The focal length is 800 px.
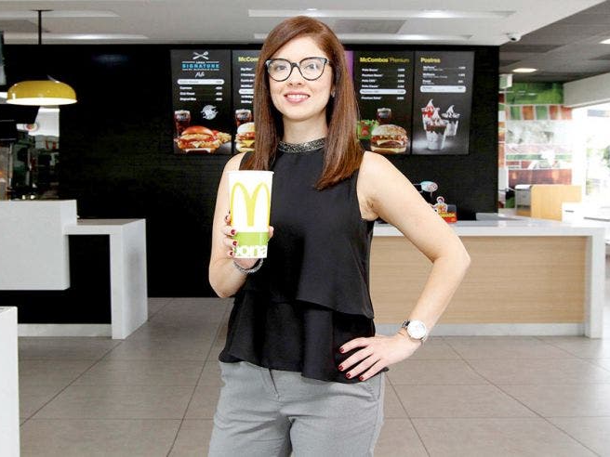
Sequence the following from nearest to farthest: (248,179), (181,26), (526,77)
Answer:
1. (248,179)
2. (181,26)
3. (526,77)

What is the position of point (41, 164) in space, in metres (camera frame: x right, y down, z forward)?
(-2.78, -0.67, 8.36)

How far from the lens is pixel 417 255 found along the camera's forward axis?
6.18 m

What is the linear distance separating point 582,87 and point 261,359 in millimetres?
13057

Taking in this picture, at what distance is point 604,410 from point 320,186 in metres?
3.35

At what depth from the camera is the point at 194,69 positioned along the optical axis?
8.09 metres

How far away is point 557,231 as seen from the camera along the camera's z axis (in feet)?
20.3

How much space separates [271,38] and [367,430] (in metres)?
0.70

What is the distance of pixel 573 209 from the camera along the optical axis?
11983 mm

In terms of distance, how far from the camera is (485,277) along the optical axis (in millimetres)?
6223

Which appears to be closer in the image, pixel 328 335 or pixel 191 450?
pixel 328 335

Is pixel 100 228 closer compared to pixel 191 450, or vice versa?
pixel 191 450

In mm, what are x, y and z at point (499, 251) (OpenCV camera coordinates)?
(1513, 177, 6217)

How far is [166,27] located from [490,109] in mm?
3477

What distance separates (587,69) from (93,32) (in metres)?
7.75

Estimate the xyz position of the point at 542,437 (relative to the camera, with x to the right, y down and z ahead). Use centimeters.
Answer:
(110, 96, 370)

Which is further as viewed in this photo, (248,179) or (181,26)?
(181,26)

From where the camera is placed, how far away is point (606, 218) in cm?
1051

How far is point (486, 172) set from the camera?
8.40 meters

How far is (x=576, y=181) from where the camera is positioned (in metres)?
13.9

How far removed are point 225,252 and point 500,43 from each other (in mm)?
7521

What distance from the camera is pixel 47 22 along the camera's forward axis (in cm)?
699

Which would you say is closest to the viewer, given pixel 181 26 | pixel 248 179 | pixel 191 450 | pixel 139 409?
pixel 248 179
